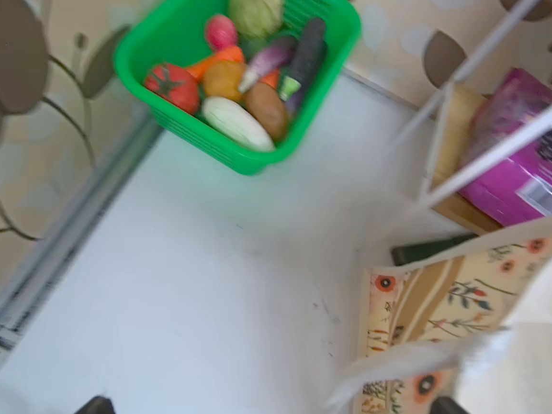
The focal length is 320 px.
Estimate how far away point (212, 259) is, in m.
0.439
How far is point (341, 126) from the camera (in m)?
0.582
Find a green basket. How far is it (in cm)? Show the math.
Location: (166, 39)
Edges: (160, 5), (321, 103)
Span in the image = sqrt((321 - 160)**2 + (103 - 5)**2) = 188 px
Real span ~ 26.4 cm
Depth = focal length * real span / span in the image = 320 * 26.4 / 188 = 44.9 cm
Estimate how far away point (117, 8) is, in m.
0.395
